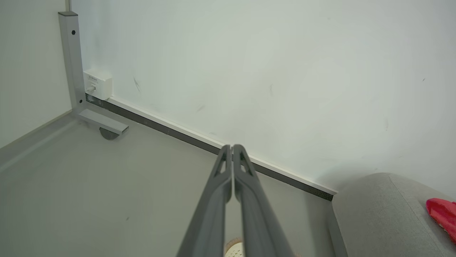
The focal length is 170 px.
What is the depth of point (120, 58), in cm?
60.9
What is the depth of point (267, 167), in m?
0.775
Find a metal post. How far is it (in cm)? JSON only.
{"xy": [71, 60], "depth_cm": 47.2}
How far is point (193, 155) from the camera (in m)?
0.736
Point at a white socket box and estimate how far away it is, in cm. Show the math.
Pixel: (97, 84)
Edges: (98, 70), (98, 98)
Size in pixels = 98 - 70 = 28 px
Physical size ≈ 10.5 cm
Distance from the camera = focal length × physical size / size in pixels = 170 × 10.5 / 28 = 63.8 cm
